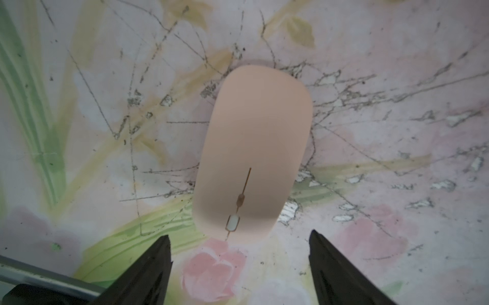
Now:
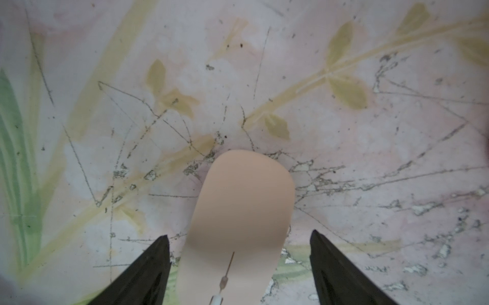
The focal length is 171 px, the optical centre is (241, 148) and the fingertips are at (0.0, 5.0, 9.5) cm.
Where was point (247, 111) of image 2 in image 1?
[267, 15]
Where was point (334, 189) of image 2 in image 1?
[362, 103]
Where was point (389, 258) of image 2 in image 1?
[417, 175]
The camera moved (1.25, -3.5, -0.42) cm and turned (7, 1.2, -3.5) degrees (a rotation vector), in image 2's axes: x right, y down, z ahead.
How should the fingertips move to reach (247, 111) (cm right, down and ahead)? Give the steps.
Same point in image 1: (267, 15)
Lens distortion: small
Without the rotation = (267, 15) rotated by (-7, -1.2, 3.5) degrees = (268, 48)
Parallax in y = 48 − 111 = -63 px
Pixels from centre = 48 − 148 = -100 px
Depth = (focal length × move down − pixels from centre × move ahead) ÷ parallax = (171 × (-3.5) − (-100) × (-0.42)) ÷ (-63) = (-598.5 − 42) ÷ (-63) = -640.5 ÷ (-63) = 10.2 cm
Right of the camera = (x − centre x) × depth ÷ focal length = (247 − 241) × 10.2 ÷ 171 = 0.4 cm
Down from the camera = (y − centre y) × depth ÷ focal length = (111 − 148) × 10.2 ÷ 171 = -2.2 cm
From the fingertips = (right, down, depth) − fingertips = (0.4, -2.2, 10.2) − (0.0, 5.0, 9.5) = (0.4, -7.2, 0.7) cm
Between the fingers? no
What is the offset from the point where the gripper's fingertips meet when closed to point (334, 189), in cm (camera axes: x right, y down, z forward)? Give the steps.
Same point in image 1: (362, 103)
Lens distortion: small, but non-square pixels can throw off triangulation
Estimated depth ≈ 11.7 cm
Right of the camera ≈ 6.4 cm
Down from the camera ≈ 2.6 cm
From the fingertips = (right, down, depth) − fingertips = (6.4, 2.6, 11.7) − (0.0, 5.0, 9.5) = (6.4, -2.4, 2.2) cm
Between the fingers? no
